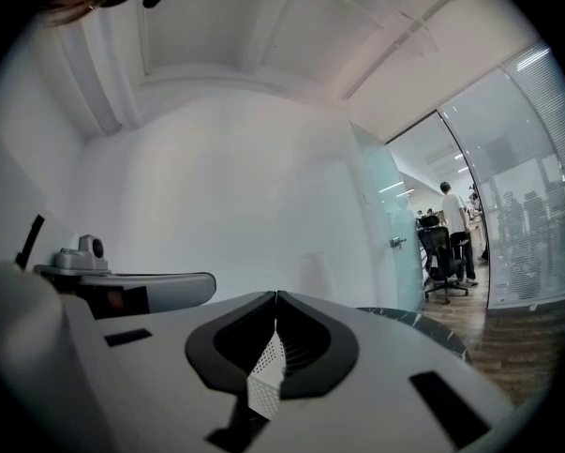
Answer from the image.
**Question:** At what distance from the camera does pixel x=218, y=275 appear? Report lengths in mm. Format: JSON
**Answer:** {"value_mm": 648}

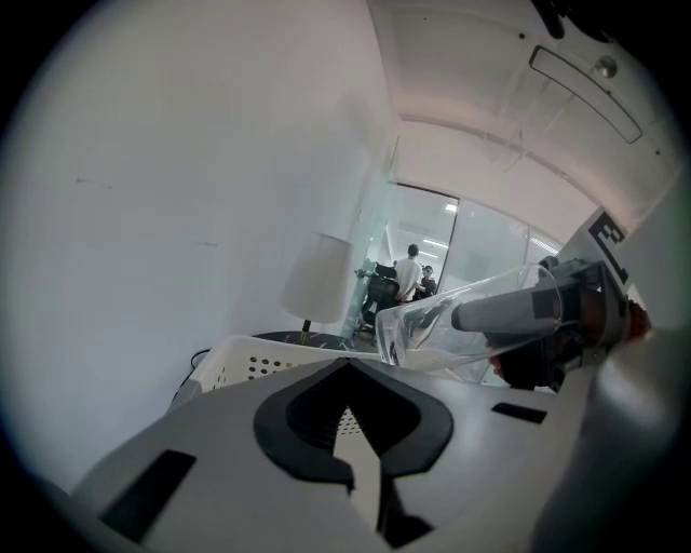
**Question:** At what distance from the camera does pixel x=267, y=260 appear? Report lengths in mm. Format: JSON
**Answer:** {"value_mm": 506}

